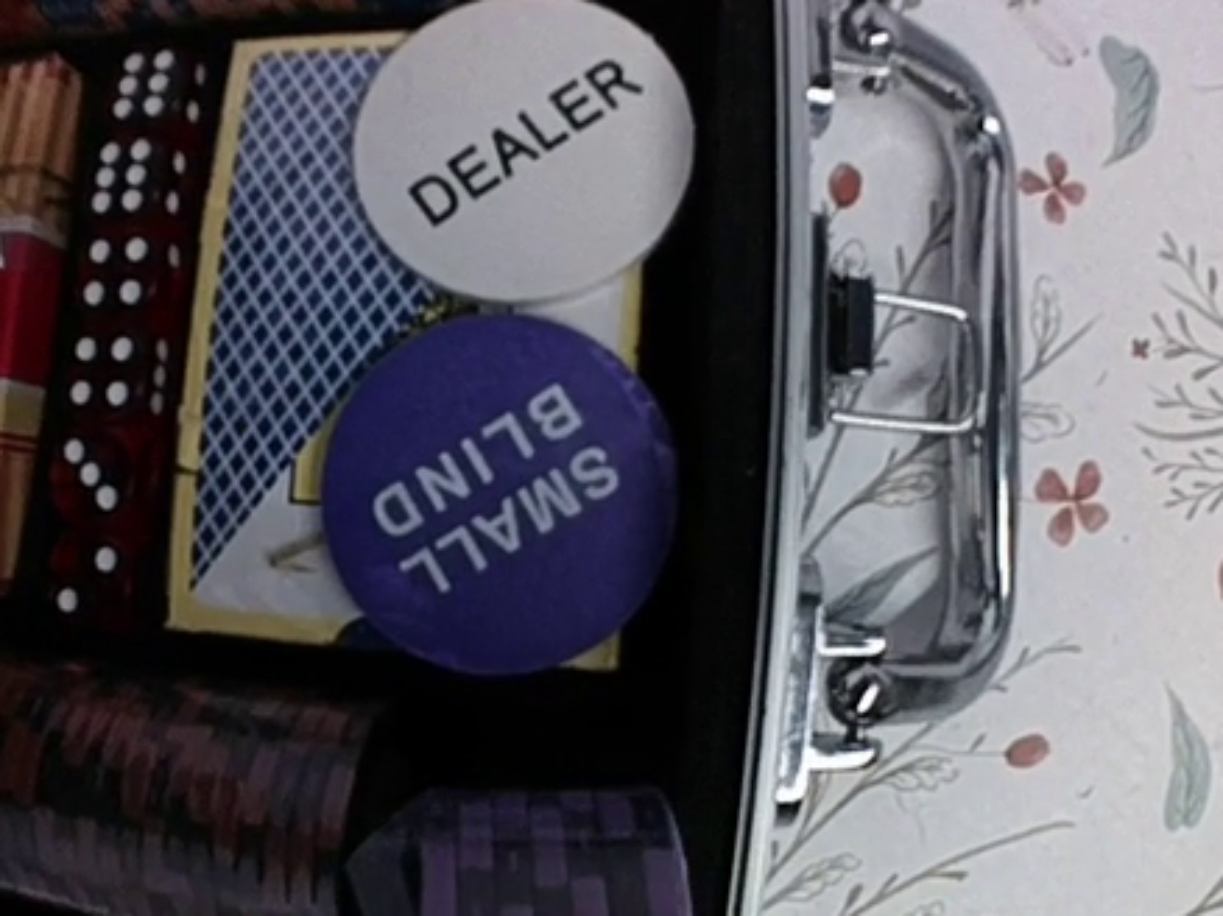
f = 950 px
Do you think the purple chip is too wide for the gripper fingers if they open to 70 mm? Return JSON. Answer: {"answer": false}
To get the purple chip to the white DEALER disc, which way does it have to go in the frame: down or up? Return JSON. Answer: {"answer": "up"}
